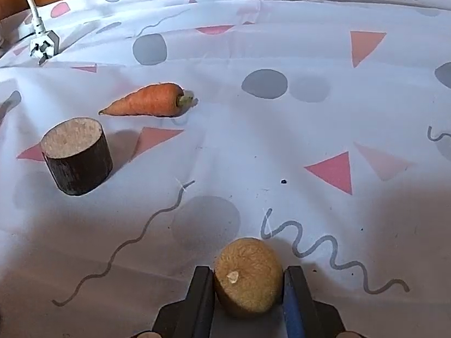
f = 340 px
**Measured horizontally, which side edge of the photo is a shorter distance from the carrot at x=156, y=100: right or left?**
left

**After flipping this image so top swaps with bottom, is the carrot on the left or right?**
left

**Switching sharp focus from the tan round fruit at x=247, y=265 to the carrot, should the focus distance move farther or nearer?**
farther

**Scanning this photo from top to bottom, which do you reach first, the carrot or the tan round fruit at x=247, y=265?**
the carrot

**By the rule that equal-sized things look smaller with distance, which of two equal-sized objects at these positions would seem largest, the tan round fruit at x=247, y=265 or the carrot?**
the tan round fruit

